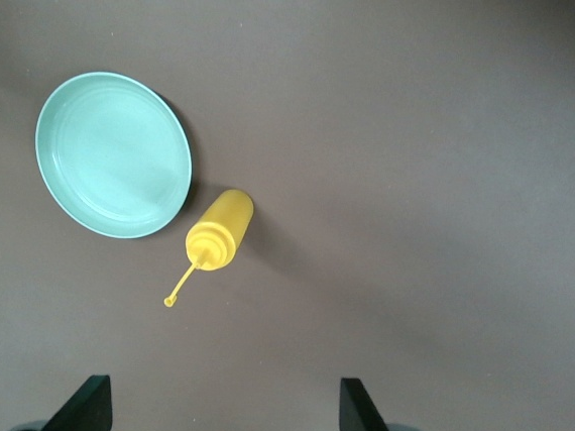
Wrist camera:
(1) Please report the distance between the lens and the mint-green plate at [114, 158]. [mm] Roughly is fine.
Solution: 490 mm or so.
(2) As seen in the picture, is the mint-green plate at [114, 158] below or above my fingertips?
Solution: In the picture, the mint-green plate at [114, 158] is above the fingertips.
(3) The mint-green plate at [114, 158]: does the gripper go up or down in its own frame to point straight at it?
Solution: In the tool frame, pointing straight at the mint-green plate at [114, 158] requires the gripper to move up.
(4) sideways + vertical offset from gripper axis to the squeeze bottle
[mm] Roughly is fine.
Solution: 25 mm left and 39 mm up should do it.
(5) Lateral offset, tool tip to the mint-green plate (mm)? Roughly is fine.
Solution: Close to 162 mm left.
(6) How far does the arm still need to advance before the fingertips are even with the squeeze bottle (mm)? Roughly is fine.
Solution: That'd be 198 mm.
